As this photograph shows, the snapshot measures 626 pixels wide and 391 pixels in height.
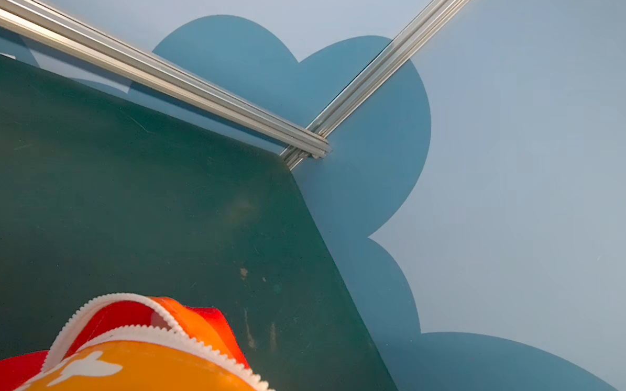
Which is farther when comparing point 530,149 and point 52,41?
point 530,149

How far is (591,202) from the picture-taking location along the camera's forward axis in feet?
1.94

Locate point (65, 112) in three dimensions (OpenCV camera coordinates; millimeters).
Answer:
(-303, -93, 415)

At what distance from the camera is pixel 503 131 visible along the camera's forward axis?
664 mm

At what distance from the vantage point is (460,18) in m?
0.72

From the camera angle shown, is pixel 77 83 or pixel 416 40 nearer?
pixel 77 83

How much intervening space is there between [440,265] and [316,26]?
0.45m

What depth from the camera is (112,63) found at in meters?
0.42

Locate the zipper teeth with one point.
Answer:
(206,353)

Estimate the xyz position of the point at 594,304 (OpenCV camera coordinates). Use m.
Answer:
(0.425, 0.161, 0.574)

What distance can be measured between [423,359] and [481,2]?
61.3cm

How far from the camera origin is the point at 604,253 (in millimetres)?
576

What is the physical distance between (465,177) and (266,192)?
367 mm

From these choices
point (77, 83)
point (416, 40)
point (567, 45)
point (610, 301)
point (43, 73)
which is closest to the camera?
point (43, 73)

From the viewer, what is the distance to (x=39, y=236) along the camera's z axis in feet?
0.99

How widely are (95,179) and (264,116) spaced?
323 mm

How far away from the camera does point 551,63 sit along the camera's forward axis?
64.1 cm

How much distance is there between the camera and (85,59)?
0.40 m
